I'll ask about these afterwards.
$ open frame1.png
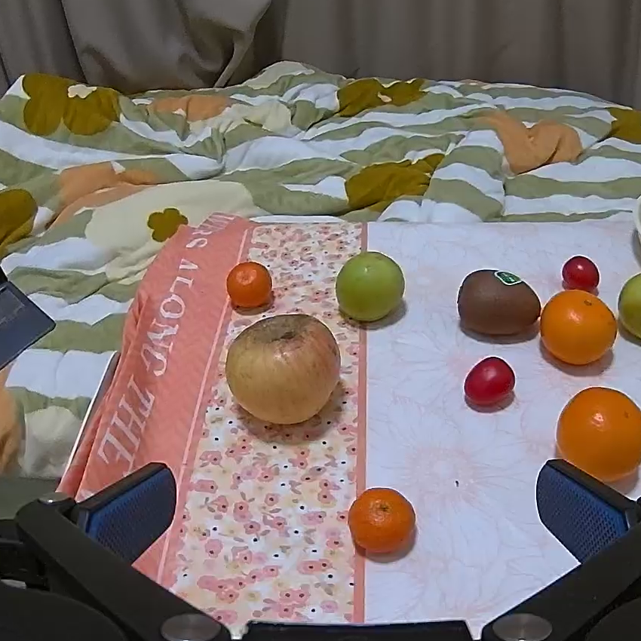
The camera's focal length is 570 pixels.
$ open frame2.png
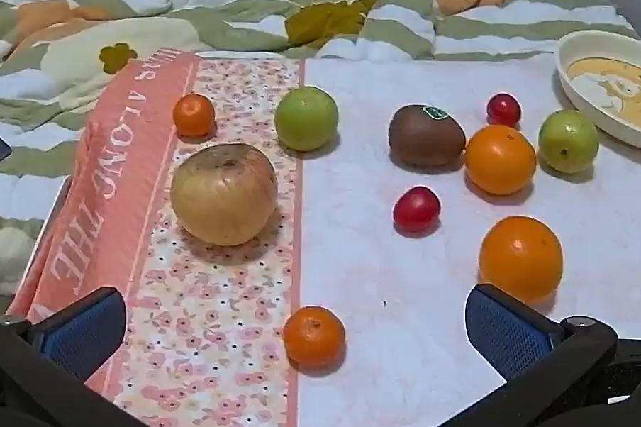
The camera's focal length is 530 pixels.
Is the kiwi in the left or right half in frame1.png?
Right
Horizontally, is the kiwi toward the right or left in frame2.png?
Right
